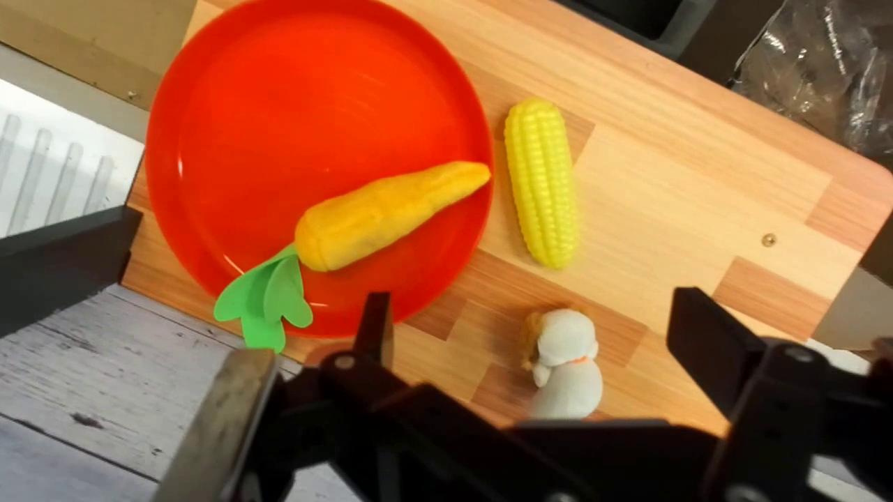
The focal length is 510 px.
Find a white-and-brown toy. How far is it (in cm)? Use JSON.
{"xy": [559, 346], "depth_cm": 27.8}
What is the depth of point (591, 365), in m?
0.285
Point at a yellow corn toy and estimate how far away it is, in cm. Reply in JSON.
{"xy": [541, 164], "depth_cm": 26.2}
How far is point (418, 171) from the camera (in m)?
0.274
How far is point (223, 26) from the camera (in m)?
0.264
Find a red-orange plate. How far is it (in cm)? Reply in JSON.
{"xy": [317, 102], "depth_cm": 27.9}
